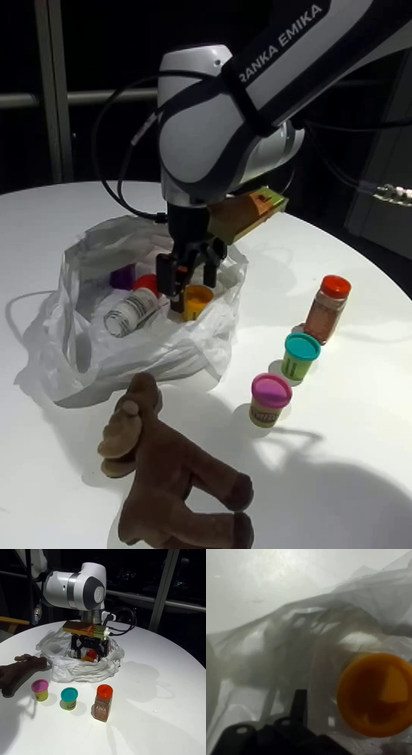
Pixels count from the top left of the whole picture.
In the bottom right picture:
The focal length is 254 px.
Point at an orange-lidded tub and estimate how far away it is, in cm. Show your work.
Location: (380, 695)
Endpoints: (380, 653), (380, 737)
Apparent size = 737 - 653 = 84 px
Actual size ≈ 5.0 cm
Distance = focal length * actual size / apparent size = 254 * 5.0 / 84 = 15.1 cm
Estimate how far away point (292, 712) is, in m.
0.13
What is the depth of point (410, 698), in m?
0.15
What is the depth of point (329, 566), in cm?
18.5
